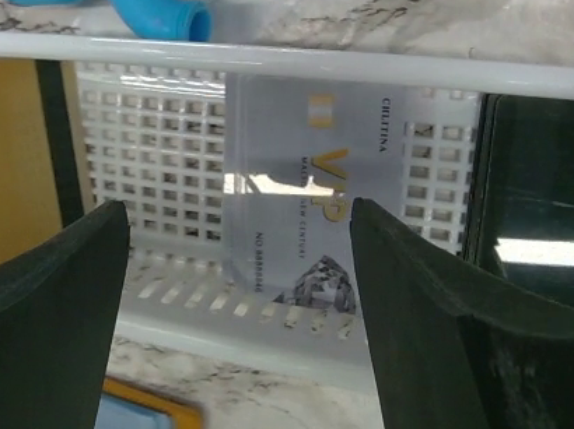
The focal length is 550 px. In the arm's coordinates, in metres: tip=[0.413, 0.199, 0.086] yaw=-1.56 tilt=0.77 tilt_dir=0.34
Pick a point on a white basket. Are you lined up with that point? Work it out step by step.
White basket: at (151, 95)
Going straight down, the gripper lands at: (296, 167)
Error right in the picture ≈ -0.060 m
Error up in the picture ≈ 0.028 m
Picture right, in the arm's axes = (cos(yaw), sin(yaw)) = (cos(-1.56), sin(-1.56)) = (0.011, -1.000)
Picture up, in the arm's axes = (-sin(yaw), cos(yaw)) = (1.000, 0.011)
Move = error right × picture right + error up × picture up = -0.060 × (0.011, -1.000) + 0.028 × (1.000, 0.011) = (0.027, 0.060) m
New position = tip + move = (0.413, 0.199) + (0.027, 0.060) = (0.440, 0.259) m
Distance to move = √(0.027² + 0.060²) = 0.066 m
Lined up (within 0.02 m)? 0.066 ≥ 0.02, so no
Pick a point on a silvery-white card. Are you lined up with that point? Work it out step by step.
Silvery-white card: at (314, 146)
Going straight down, the gripper lands at: (296, 167)
Error right in the picture ≈ 0.007 m
Error up in the picture ≈ 0.009 m
Picture right, in the arm's axes = (cos(yaw), sin(yaw)) = (cos(-1.56), sin(-1.56)) = (0.011, -1.000)
Picture up, in the arm's axes = (-sin(yaw), cos(yaw)) = (1.000, 0.011)
Move = error right × picture right + error up × picture up = 0.007 × (0.011, -1.000) + 0.009 × (1.000, 0.011) = (0.009, -0.007) m
New position = tip + move = (0.413, 0.199) + (0.009, -0.007) = (0.422, 0.192) m
Distance to move = √(0.009² + (-0.007)²) = 0.011 m
Lined up (within 0.02 m)? 0.011 < 0.02, so yes
